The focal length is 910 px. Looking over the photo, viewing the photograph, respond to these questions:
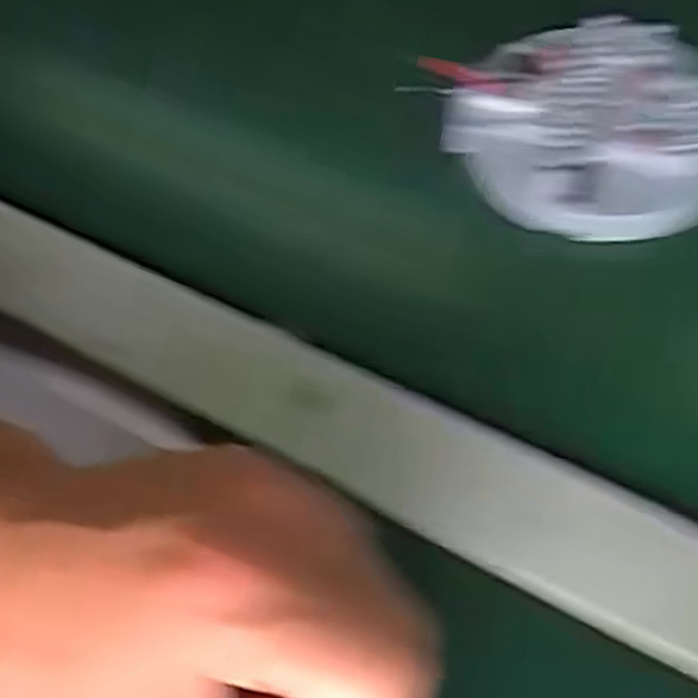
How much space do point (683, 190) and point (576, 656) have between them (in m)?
0.174

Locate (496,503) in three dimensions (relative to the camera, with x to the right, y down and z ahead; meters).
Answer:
(0.046, 0.048, 0.285)

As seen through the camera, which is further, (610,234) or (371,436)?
(610,234)

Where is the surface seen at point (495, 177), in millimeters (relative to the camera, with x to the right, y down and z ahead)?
(56, -65, 343)

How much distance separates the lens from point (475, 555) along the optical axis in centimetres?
27.9

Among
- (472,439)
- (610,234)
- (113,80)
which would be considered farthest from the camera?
(113,80)

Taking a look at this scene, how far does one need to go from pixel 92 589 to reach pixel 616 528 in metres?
0.155

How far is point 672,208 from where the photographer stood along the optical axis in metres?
0.334

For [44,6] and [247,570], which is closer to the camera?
[247,570]

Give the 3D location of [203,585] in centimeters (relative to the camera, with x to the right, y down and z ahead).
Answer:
(-3.1, 5.1, 19.9)

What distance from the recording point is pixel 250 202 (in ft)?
3.708

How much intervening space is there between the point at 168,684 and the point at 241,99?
937mm

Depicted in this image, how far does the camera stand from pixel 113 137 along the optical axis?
3.484ft

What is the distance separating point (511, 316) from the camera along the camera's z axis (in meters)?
1.005

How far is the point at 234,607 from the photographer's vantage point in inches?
7.78

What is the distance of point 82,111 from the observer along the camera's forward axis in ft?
3.263

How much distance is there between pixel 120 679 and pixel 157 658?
0.034ft

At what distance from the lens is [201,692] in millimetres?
211

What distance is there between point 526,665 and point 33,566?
0.466 ft

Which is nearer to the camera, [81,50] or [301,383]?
[301,383]

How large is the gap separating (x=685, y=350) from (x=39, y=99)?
2.472 feet

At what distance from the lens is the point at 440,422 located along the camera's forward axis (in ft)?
0.985

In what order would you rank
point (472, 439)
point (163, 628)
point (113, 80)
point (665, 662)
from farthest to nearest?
point (113, 80) > point (472, 439) > point (665, 662) > point (163, 628)
